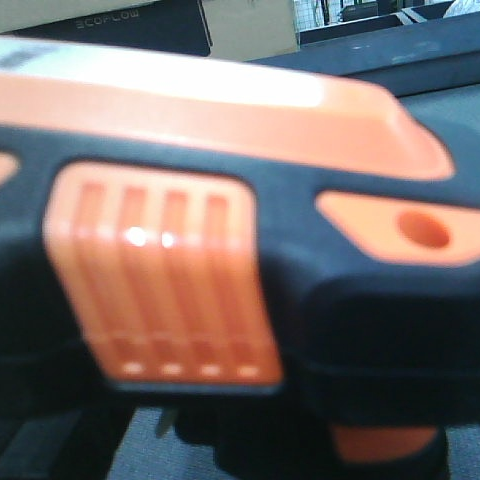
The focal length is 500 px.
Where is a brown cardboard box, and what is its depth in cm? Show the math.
Location: (250, 29)
Edge pixels: (209, 30), (294, 30)
Span in the image = 294 - 209 = 85 px
Actual span ≈ 10.9 cm
Distance from the camera = focal length × actual span / span in the image = 500 × 10.9 / 85 = 64.1 cm
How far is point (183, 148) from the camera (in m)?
0.056
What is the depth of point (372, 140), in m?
0.062
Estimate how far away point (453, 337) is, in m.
0.051
